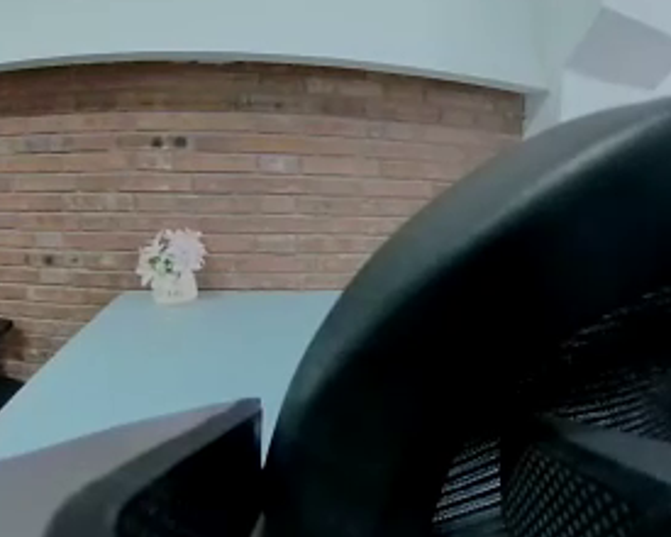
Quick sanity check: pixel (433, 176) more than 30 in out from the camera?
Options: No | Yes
Yes
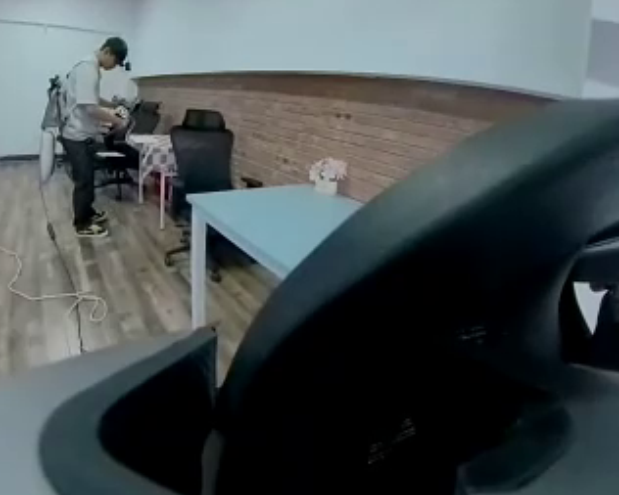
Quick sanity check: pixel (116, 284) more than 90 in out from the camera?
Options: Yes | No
No
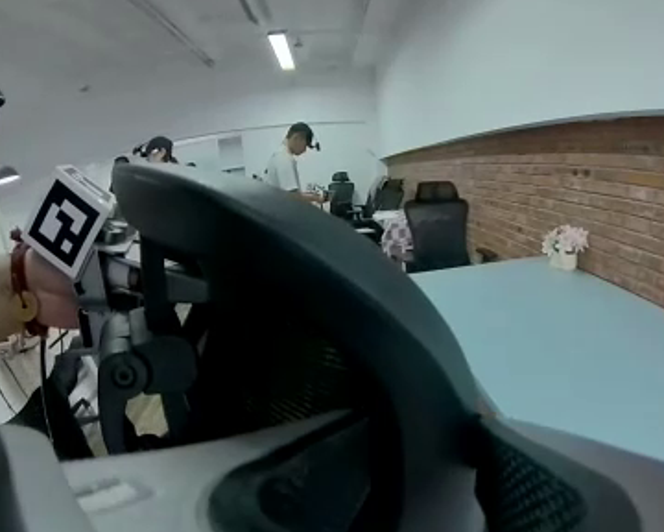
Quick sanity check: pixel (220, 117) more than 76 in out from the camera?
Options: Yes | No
Yes
